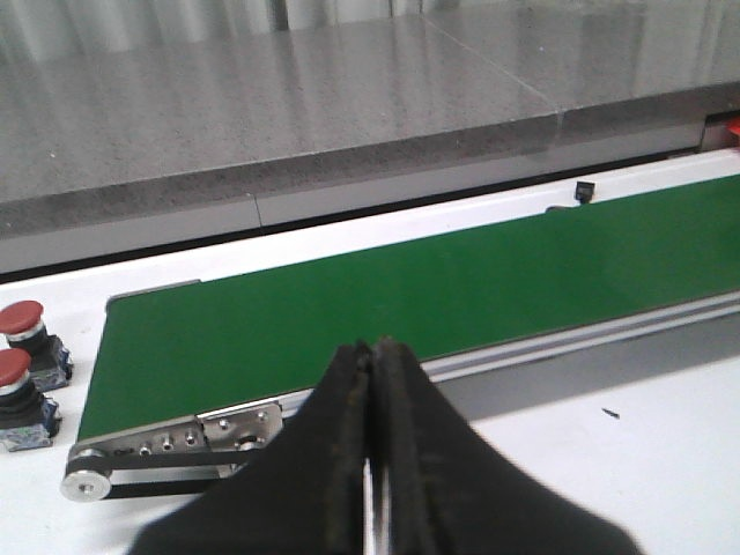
The distance between the lens and point (522, 396) is 44.7 cm.
Point (123, 319) lies at roughly 45.4 cm from the camera.
From the lens, point (45, 58) is about 108.0 cm away.
